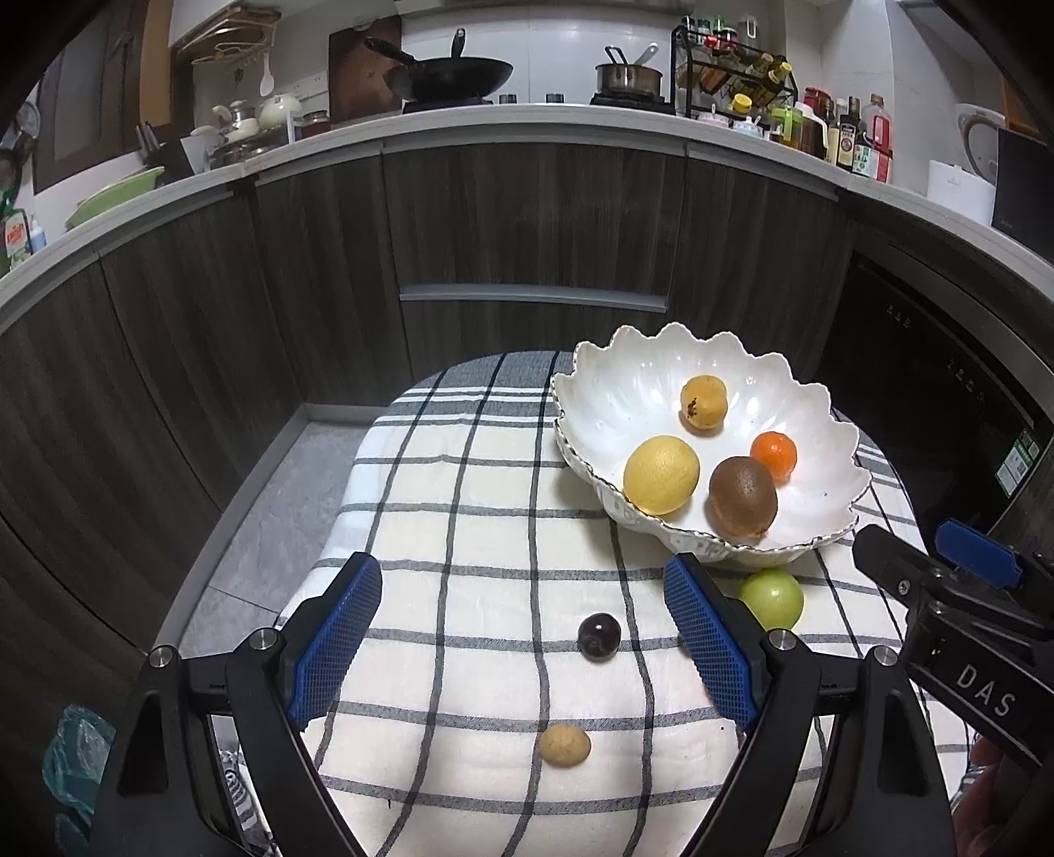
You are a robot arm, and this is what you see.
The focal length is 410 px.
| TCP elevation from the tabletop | 131 millimeters |
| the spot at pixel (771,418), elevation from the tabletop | 28 millimeters |
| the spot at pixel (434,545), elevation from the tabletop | 0 millimeters |
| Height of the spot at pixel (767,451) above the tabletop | 41 millimeters |
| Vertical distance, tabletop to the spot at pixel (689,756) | 0 millimeters |
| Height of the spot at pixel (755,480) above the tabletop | 57 millimeters |
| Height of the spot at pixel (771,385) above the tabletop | 52 millimeters |
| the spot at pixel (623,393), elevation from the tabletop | 26 millimeters |
